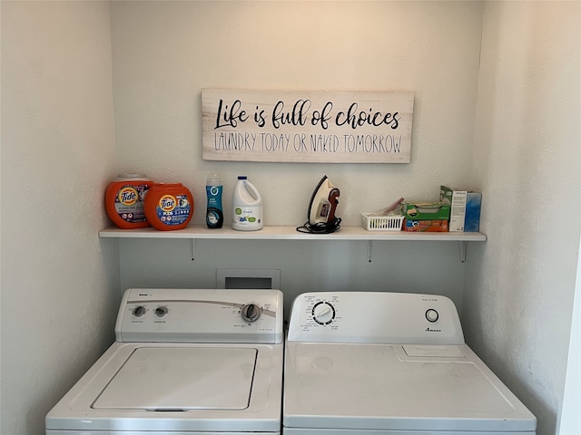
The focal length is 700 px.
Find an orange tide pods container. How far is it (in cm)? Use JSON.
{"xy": [127, 200], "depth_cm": 291.9}
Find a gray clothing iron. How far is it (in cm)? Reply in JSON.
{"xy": [322, 209], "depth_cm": 294.8}
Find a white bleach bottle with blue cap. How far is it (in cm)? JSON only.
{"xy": [246, 207], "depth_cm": 292.5}
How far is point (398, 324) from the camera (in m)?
2.885
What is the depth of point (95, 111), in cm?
282.5
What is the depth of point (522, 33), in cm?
261.4
